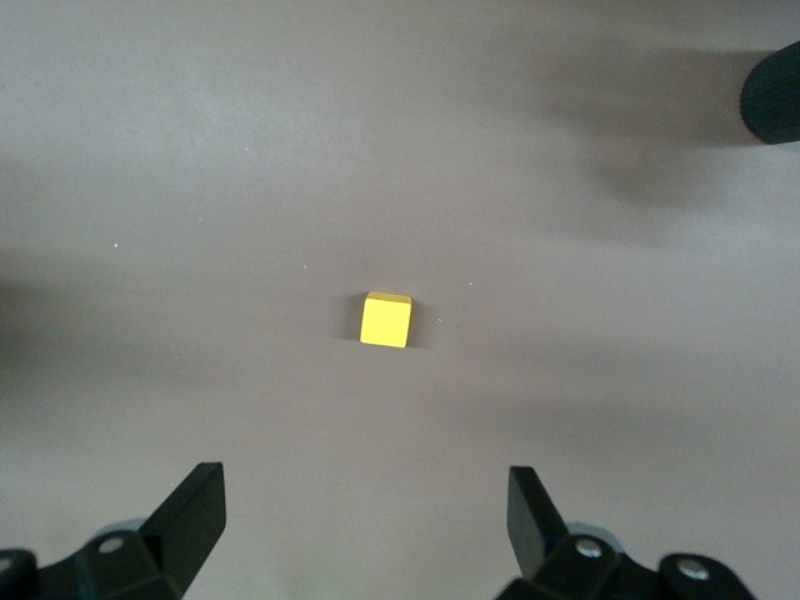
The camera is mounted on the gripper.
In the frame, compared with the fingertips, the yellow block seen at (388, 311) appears higher.
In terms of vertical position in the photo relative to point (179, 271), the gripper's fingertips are further down.
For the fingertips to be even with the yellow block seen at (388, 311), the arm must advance 34.9 centimeters.
